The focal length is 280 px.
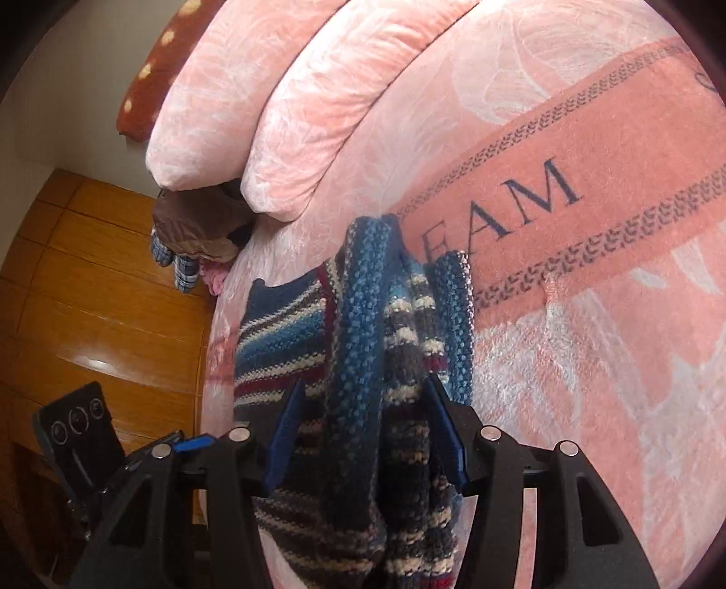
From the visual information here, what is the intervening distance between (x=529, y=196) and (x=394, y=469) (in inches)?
6.75

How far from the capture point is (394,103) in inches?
12.59

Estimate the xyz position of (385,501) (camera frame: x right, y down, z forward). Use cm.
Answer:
(1.0, 9.1, 11.0)

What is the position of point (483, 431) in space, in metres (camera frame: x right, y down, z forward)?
(0.038, 0.038, 0.077)

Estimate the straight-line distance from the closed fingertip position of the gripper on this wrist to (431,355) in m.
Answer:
0.039

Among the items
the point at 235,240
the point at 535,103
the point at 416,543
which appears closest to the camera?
the point at 416,543

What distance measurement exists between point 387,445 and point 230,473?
0.079 m

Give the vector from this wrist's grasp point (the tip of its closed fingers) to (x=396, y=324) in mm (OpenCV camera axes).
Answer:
(16, -29, 12)

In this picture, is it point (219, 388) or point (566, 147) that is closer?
point (566, 147)

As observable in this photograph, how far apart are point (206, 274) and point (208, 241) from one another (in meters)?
0.312

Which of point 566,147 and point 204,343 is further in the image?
point 204,343

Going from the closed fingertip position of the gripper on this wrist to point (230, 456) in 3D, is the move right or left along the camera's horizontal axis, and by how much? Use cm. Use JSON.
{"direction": "left", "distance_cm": 3.9}

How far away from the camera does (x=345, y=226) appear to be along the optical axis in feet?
1.061

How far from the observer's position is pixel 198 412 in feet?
5.728

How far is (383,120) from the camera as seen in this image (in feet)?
1.076

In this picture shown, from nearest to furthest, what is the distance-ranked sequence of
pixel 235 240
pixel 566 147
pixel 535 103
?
pixel 566 147
pixel 535 103
pixel 235 240

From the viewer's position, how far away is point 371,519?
96 millimetres

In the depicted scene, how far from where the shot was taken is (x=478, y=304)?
154 millimetres

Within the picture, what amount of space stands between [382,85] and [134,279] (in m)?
2.302

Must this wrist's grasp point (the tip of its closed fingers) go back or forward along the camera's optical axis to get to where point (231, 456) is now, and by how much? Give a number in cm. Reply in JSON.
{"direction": "back", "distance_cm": 6.4}

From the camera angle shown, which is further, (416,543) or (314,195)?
(314,195)

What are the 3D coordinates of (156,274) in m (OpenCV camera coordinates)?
(-1.695, -0.286, 1.831)

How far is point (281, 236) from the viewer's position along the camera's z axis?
1.661ft

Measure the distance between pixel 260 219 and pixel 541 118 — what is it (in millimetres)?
736

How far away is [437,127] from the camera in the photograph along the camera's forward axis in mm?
231

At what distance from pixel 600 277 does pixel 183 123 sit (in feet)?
1.710

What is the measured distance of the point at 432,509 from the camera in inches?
4.22
